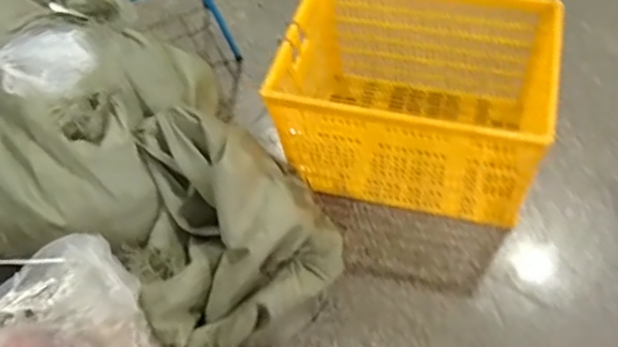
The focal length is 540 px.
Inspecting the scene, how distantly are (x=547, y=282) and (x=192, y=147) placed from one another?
37.87 inches

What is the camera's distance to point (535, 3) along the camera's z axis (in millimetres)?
1355

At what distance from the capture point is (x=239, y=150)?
1.358 metres

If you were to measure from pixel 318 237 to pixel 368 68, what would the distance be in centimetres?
66.6

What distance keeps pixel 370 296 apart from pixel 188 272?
0.458 m

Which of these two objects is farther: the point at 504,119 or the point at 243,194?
the point at 504,119

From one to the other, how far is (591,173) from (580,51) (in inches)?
20.45

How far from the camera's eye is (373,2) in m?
1.592

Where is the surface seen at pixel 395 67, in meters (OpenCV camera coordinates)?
(0.287, -0.346, 1.758)

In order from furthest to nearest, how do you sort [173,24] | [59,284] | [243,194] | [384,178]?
[173,24]
[384,178]
[243,194]
[59,284]

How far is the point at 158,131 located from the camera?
4.526 feet

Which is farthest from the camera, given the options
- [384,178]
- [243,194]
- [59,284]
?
[384,178]

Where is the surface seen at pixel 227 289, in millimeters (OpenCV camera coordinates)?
(-187, 273, 1323)

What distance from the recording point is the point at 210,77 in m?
1.705

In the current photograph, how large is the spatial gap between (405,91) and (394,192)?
38.3cm

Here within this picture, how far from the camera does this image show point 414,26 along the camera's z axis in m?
1.612

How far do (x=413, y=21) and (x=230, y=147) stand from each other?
26.75 inches

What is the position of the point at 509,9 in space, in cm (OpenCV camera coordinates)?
(54.7, -44.5, 141.9)

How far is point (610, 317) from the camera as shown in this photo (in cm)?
127.8

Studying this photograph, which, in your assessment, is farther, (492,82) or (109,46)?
(492,82)

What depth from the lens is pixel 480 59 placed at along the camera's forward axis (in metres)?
1.607

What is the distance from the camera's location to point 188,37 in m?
1.995

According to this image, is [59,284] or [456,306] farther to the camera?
[456,306]
